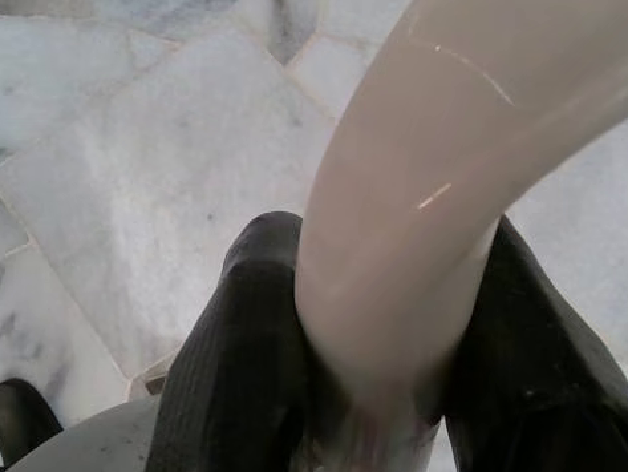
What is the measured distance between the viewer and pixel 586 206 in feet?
2.279

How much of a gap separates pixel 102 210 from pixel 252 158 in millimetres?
199

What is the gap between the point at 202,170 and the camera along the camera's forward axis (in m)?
0.675

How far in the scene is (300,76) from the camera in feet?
2.224

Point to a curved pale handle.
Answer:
(462, 152)

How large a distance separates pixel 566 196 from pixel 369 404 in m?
0.707

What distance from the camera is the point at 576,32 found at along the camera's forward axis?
0.078 metres

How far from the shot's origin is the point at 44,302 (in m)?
0.662

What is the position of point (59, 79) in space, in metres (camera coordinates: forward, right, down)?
(0.684, -0.328, -0.202)

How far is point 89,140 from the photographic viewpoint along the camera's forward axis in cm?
67.8

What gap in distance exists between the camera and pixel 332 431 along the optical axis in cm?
7.3

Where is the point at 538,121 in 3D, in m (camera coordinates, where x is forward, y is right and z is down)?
(0.083, 0.034, -0.018)

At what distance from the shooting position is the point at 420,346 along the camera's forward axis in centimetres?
6.2

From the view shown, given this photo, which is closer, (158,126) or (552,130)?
(552,130)

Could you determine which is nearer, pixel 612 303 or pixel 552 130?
pixel 552 130

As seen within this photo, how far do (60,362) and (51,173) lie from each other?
23.6cm

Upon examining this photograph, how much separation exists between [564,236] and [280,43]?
43.7cm
